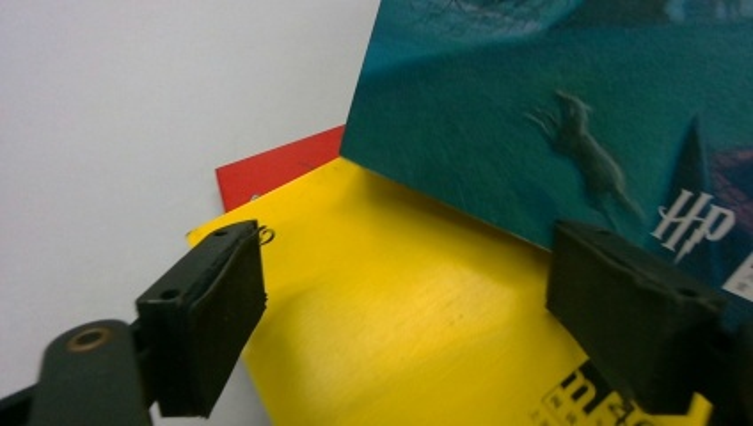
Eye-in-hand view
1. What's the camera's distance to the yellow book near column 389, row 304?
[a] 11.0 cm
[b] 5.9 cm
a
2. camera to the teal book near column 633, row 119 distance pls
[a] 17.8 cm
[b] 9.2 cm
b
